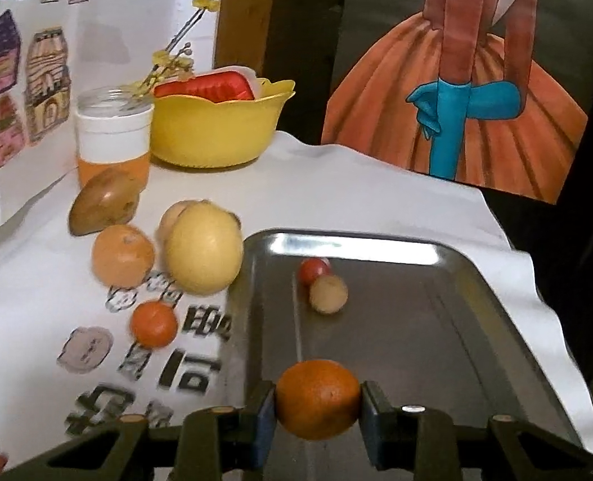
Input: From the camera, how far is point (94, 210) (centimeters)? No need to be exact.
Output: 33 cm
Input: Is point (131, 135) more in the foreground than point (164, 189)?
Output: Yes
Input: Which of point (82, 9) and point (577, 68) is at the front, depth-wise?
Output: Point (82, 9)
